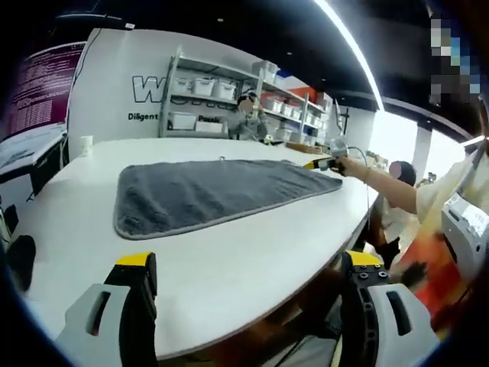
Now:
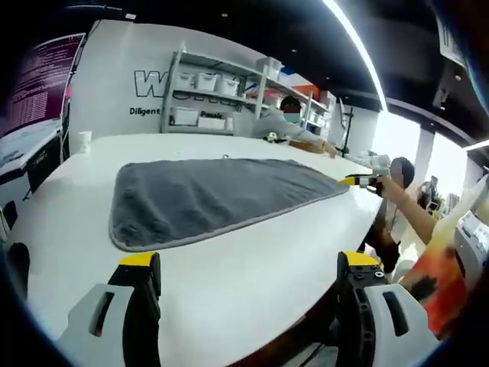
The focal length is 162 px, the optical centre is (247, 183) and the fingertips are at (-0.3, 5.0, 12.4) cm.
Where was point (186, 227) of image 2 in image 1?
[183, 218]
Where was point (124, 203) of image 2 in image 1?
[128, 199]
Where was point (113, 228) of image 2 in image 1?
[117, 220]
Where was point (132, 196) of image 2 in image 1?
[135, 193]
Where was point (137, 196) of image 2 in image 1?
[139, 192]
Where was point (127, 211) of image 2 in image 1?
[130, 205]
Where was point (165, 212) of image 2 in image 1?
[164, 206]
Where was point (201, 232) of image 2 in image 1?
[197, 223]
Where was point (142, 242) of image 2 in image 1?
[143, 231]
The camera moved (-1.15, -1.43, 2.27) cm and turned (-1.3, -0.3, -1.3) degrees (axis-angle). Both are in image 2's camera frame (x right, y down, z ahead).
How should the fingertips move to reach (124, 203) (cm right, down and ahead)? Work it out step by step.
Same point in image 1: (128, 199)
Lens distortion: too large to triangulate
Estimated depth ≈ 20.6 cm
Right of the camera ≈ -19.8 cm
Down from the camera ≈ 3.3 cm
From the fingertips = (right, down, depth) - fingertips = (-19.8, 3.3, 20.6) - (-0.3, 5.0, 12.4) = (-19.5, -1.7, 8.2) cm
Would closing now pinch that exact spot? no
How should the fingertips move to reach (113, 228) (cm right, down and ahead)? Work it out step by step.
Same point in image 1: (117, 220)
Lens distortion: too large to triangulate
Estimated depth ≈ 15.5 cm
Right of the camera ≈ -17.9 cm
Down from the camera ≈ 6.1 cm
From the fingertips = (right, down, depth) - fingertips = (-17.9, 6.1, 15.5) - (-0.3, 5.0, 12.4) = (-17.6, 1.1, 3.1) cm
Would closing now pinch that exact spot? no
